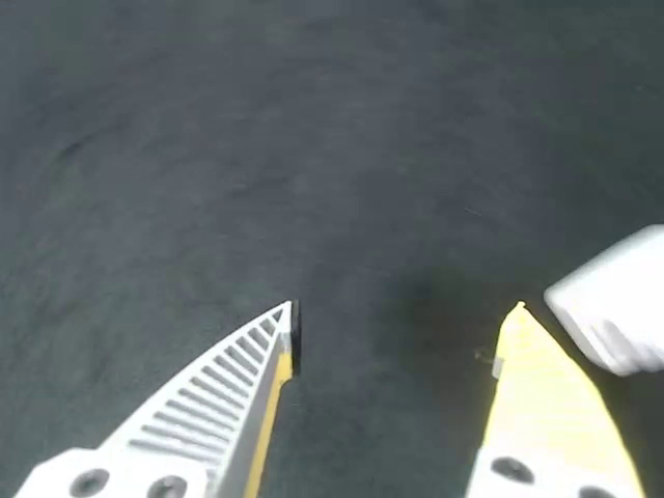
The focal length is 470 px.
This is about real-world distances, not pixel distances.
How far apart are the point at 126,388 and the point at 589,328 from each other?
0.568ft

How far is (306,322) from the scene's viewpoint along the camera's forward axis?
0.600 feet

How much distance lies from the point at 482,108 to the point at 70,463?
167mm

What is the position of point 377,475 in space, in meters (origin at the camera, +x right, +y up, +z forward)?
(0.022, -0.089, 0.181)

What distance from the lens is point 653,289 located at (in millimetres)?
153

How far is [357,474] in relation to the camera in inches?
7.16

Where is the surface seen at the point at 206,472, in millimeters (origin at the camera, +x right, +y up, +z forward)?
(-18, -36, 75)

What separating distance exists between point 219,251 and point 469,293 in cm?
9.7

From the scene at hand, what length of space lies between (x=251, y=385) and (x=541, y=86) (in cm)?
15.2

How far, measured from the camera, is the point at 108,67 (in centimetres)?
18.8

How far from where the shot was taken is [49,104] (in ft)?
0.621

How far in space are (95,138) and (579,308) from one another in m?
0.191

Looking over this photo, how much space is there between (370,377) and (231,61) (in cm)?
13.3

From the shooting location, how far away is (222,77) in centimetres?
18.4

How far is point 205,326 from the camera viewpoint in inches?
7.31

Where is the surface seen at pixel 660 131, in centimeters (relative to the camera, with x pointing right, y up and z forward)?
(12.5, 4.1, 17.3)

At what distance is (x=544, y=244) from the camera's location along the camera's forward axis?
0.176m

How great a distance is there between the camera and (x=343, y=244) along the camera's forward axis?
0.595 feet
